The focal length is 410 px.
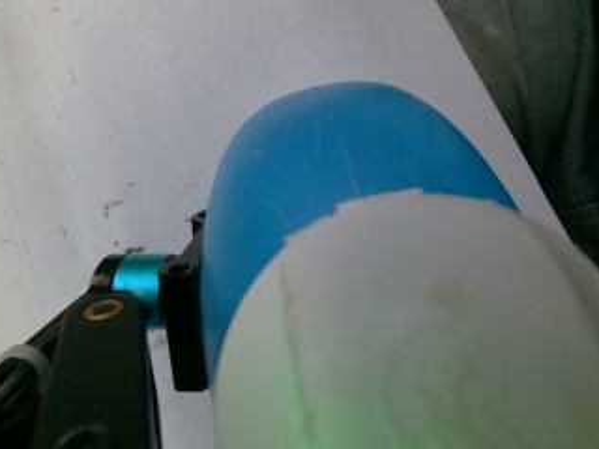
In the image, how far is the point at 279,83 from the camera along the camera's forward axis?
0.258 metres

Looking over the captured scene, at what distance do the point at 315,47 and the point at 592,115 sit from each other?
0.214 meters

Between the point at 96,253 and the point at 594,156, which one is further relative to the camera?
the point at 594,156

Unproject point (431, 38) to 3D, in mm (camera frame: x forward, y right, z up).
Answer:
(252, 83, 117)

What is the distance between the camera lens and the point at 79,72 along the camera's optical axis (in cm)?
27.5

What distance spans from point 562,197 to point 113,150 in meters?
0.341

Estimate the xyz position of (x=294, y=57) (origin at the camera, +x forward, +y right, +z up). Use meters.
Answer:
(0.260, -0.003, 0.107)

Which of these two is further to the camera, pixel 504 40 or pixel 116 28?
pixel 504 40

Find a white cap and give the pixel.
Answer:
(438,328)

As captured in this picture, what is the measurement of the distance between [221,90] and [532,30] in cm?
23.7

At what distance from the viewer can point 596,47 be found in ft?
0.911

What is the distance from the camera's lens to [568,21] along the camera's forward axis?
0.290 m

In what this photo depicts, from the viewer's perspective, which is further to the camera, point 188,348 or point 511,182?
point 511,182

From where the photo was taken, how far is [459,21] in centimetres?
31.5

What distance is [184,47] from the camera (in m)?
0.270

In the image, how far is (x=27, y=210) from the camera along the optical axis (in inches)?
10.34

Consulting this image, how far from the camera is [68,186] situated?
262 mm

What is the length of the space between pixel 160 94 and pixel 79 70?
6.1 cm
